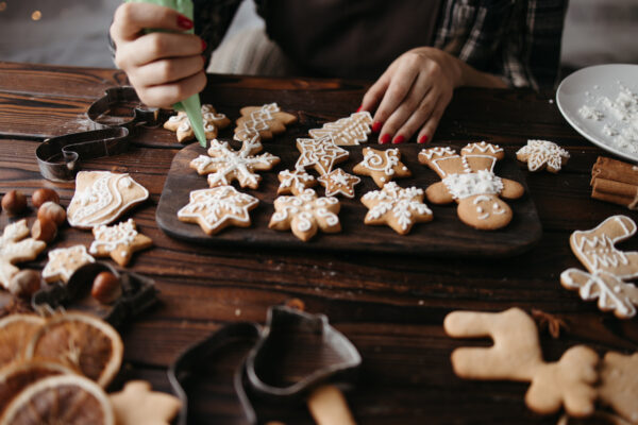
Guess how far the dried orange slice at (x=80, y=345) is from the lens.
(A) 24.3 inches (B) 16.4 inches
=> B
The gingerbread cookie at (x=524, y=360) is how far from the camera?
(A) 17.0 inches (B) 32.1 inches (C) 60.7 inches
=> A
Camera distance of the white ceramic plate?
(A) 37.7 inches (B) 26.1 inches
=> B
